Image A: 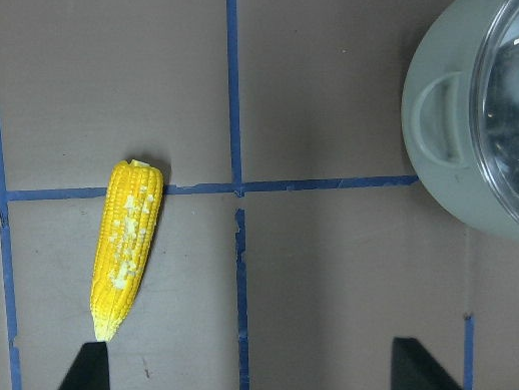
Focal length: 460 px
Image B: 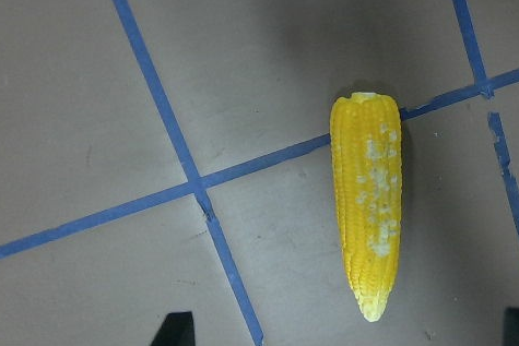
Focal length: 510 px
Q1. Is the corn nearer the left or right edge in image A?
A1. left

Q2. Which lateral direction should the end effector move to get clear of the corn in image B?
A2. left

